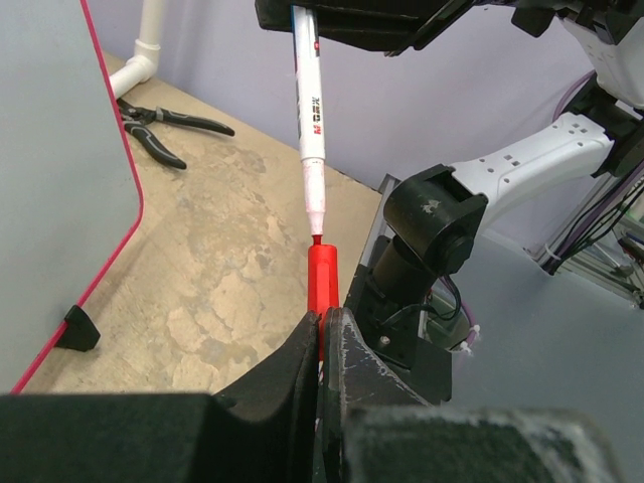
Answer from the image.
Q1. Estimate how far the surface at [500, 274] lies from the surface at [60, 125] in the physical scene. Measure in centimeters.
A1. 55.7

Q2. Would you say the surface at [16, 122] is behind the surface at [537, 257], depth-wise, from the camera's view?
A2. No

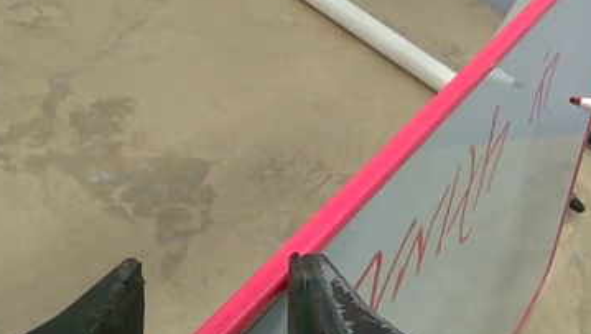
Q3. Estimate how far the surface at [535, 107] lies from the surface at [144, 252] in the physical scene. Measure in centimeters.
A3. 28.2

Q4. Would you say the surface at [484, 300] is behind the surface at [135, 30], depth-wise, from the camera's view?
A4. No

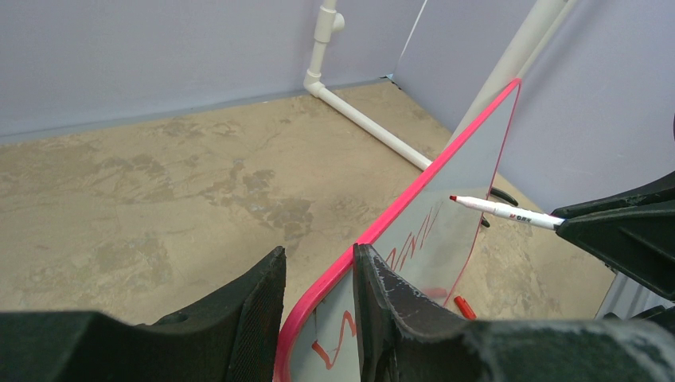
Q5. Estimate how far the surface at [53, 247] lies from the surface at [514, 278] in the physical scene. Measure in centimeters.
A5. 67.1

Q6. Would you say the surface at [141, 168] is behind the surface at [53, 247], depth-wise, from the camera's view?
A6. Yes

